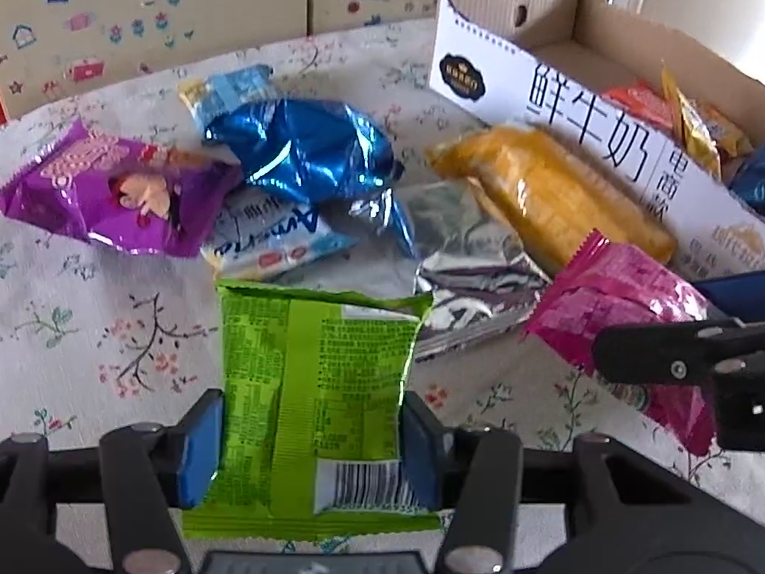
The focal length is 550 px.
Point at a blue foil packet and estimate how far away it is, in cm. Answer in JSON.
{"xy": [309, 151], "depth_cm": 24.1}
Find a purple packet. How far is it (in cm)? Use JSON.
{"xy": [117, 191], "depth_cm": 24.0}
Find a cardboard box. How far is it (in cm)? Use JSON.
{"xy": [562, 29], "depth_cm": 42.0}
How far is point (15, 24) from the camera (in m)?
0.337
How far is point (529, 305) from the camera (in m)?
0.228
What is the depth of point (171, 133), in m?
0.346
